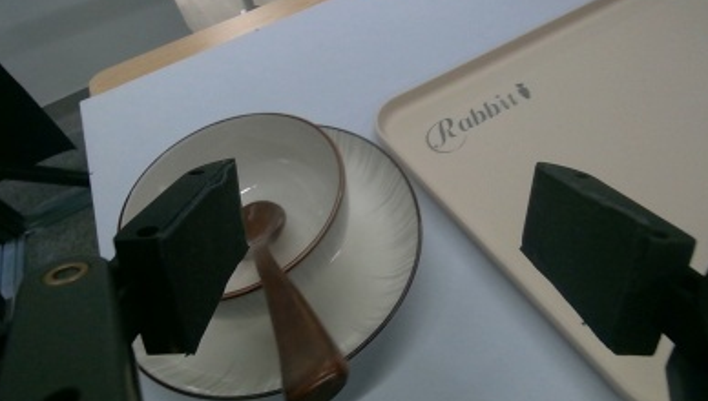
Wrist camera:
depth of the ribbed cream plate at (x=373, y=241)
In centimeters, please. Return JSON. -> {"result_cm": 24.4}
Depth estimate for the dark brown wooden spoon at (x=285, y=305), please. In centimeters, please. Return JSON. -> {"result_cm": 12.5}
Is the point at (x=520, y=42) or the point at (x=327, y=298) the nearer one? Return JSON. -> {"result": "point at (x=327, y=298)"}
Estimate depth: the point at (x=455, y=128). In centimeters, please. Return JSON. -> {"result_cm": 30.1}
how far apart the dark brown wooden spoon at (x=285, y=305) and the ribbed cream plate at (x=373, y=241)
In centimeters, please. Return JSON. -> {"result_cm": 12.4}
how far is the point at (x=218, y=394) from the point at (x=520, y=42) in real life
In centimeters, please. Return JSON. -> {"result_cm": 35.2}
